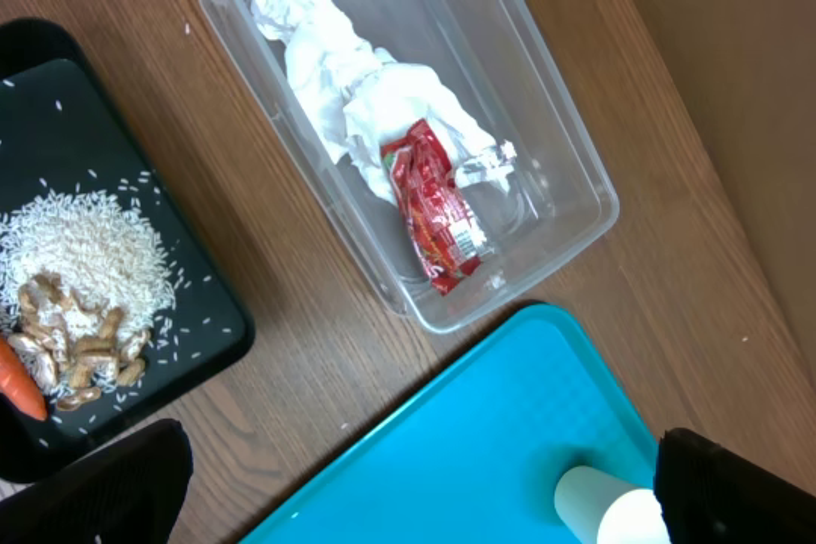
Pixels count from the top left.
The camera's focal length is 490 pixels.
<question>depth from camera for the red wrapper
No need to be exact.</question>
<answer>Approximately 0.40m.</answer>
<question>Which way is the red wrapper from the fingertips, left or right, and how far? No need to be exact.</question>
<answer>0.02m right.</answer>
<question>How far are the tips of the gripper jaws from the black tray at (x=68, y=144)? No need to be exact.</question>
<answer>roughly 0.39m</answer>
